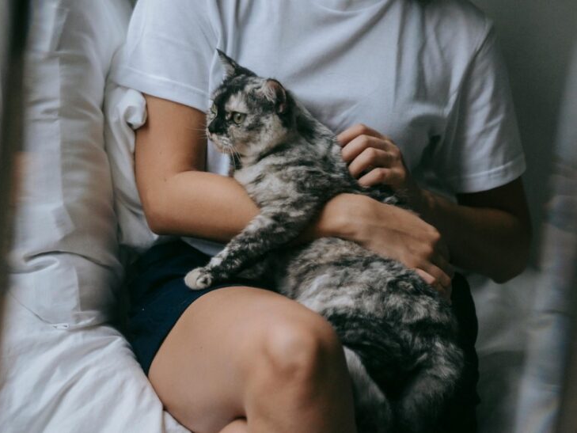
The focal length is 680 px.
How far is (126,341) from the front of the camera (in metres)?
0.90

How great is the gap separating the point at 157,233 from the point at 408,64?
393 mm

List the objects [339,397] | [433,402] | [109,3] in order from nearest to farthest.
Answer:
[339,397] < [433,402] < [109,3]

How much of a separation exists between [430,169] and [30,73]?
79 centimetres

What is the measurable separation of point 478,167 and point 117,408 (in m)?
0.58

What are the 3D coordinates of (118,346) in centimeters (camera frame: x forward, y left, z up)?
(87, 22, -17)

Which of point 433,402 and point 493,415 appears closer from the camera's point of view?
point 433,402

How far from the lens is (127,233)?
97 centimetres

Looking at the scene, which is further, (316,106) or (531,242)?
(531,242)

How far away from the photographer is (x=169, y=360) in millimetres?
769

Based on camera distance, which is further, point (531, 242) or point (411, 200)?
point (531, 242)

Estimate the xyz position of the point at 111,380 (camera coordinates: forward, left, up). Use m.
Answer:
(0.80, 0.21, -0.19)

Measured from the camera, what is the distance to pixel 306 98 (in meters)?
0.88

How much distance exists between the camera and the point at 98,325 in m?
0.91

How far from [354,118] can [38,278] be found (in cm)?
47

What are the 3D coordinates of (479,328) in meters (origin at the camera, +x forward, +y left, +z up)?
(1.09, -0.30, -0.18)

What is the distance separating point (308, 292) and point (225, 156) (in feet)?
0.73

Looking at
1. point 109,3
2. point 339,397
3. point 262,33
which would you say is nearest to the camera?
point 339,397

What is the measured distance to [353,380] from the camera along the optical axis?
68 centimetres

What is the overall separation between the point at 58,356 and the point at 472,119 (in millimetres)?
633

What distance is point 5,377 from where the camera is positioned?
32.0 inches

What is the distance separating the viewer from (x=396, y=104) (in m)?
0.88

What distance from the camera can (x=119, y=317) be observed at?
0.99m
